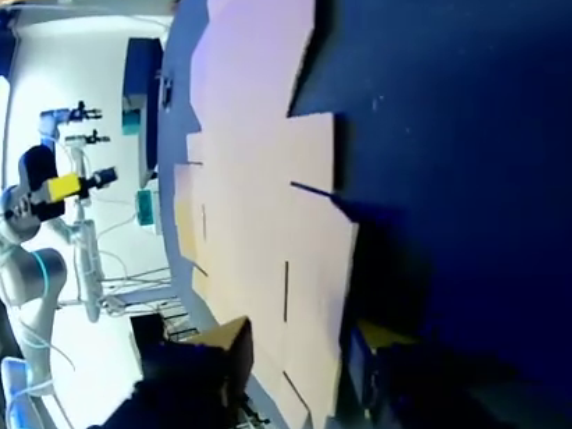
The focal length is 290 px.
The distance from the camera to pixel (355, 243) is 4.9 inches.
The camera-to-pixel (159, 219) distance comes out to 106.5 inches.
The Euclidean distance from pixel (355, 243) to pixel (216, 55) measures 9.8 inches.
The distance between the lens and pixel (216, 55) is 10.4 inches.
